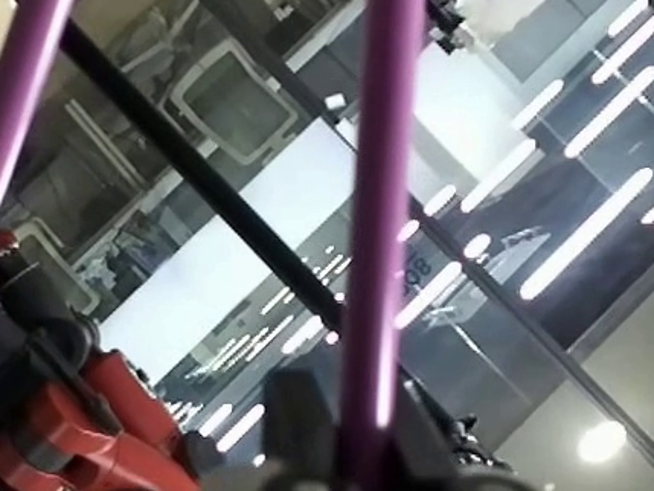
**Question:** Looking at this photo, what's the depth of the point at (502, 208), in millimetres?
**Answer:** That's 3954 millimetres.

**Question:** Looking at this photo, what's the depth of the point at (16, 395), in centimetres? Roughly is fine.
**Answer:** 215 centimetres.

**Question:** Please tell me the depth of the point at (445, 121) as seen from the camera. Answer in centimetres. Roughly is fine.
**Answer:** Roughly 409 centimetres from the viewpoint.

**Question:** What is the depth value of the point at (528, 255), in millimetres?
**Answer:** Around 3890 millimetres.

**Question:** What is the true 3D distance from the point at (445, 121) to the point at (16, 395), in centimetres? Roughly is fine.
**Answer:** roughly 230 centimetres

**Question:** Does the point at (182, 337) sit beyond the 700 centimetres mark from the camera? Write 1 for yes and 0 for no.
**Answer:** 0

